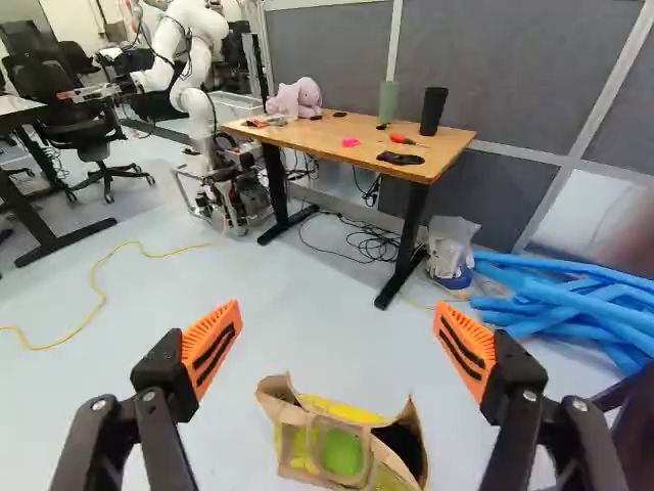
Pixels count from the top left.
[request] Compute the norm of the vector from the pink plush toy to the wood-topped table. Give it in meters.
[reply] 0.345 meters
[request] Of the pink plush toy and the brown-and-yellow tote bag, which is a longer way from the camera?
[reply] That would be the pink plush toy.
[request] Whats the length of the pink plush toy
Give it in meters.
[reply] It's about 0.261 meters long.
